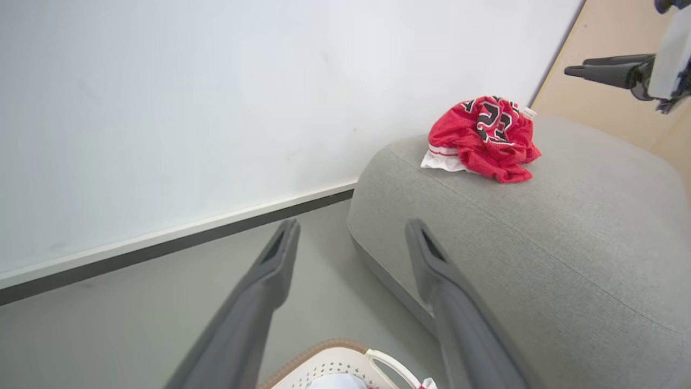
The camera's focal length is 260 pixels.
| longest extent of the numbered jersey located at 483,128 | 18.5 centimetres |
| the numbered jersey located at 483,128 span across | 12.9 centimetres |
| d(the basket located at 339,355, the numbered jersey located at 483,128) | 41.5 centimetres |
